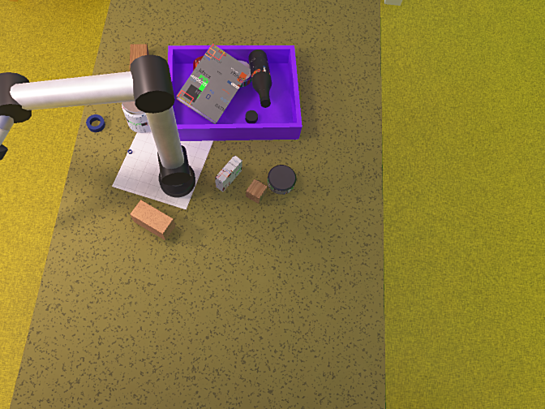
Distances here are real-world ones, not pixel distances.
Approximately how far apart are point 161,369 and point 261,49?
3.282 feet

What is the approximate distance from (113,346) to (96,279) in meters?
0.186

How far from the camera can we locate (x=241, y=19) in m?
1.720

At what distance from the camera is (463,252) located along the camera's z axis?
2295mm

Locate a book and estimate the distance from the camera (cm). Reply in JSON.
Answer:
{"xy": [212, 83], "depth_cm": 149.6}

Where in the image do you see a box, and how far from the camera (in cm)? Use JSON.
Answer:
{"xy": [152, 220], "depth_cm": 136.0}

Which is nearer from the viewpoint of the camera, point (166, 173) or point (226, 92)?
point (166, 173)

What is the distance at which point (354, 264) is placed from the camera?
1425 mm

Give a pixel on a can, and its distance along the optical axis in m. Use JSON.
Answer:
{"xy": [281, 179], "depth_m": 1.467}

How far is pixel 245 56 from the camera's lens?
1.615m

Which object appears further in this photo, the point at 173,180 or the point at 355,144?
the point at 355,144

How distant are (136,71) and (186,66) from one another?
0.659 m

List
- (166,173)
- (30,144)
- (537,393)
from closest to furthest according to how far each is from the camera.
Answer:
(166,173)
(537,393)
(30,144)

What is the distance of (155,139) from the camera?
3.928ft

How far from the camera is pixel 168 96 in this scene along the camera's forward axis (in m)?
0.999

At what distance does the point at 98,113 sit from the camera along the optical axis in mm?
1540

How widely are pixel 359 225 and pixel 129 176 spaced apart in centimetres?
69.5

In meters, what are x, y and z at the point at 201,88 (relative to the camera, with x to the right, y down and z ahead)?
(-0.212, -0.345, 1.484)

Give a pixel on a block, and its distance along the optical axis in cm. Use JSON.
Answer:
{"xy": [256, 191], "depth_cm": 143.7}

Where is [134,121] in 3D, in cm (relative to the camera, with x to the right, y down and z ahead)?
(-40.6, -24.4, 145.8)

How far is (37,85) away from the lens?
109.8 cm
